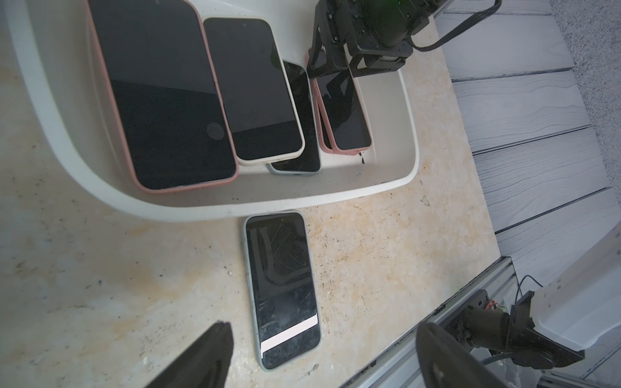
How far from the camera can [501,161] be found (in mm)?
592

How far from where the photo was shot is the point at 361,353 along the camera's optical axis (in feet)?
0.930

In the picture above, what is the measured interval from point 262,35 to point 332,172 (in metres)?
0.173

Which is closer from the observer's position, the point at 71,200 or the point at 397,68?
the point at 71,200

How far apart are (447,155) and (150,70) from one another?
22.59 inches

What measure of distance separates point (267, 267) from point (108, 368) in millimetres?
133

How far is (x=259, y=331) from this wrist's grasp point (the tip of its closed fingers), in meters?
0.146

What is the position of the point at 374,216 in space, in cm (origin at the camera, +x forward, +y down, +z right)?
(34.7, 1.8, 9.0)

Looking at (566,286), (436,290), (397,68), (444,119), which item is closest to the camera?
(397,68)

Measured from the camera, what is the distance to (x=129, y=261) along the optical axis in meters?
0.178

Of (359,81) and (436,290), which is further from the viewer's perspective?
(436,290)

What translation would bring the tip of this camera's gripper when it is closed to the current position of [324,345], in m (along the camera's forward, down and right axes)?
(0.163, 0.106, 0.007)

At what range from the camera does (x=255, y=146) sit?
0.212 meters

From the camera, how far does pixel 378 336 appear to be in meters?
0.305

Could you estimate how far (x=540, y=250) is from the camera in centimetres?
55.8

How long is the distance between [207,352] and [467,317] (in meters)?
0.475

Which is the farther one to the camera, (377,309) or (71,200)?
(377,309)

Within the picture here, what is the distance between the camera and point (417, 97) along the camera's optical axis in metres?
0.499

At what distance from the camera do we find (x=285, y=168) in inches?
10.32

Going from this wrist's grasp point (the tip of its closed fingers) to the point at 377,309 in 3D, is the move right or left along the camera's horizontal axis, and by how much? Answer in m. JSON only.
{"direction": "right", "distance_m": 0.087}

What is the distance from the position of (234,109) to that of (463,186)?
1.831 ft

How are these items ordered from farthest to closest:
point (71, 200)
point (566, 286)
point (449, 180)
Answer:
1. point (449, 180)
2. point (566, 286)
3. point (71, 200)

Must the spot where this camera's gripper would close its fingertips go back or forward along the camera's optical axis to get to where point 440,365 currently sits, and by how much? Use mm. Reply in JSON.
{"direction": "back", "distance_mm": 18}

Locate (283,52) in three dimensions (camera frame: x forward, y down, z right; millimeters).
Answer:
(307, -201, -48)

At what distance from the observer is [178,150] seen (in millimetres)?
164

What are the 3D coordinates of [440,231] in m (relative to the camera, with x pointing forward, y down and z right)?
(0.446, 0.051, 0.251)

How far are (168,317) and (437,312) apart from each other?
0.410m
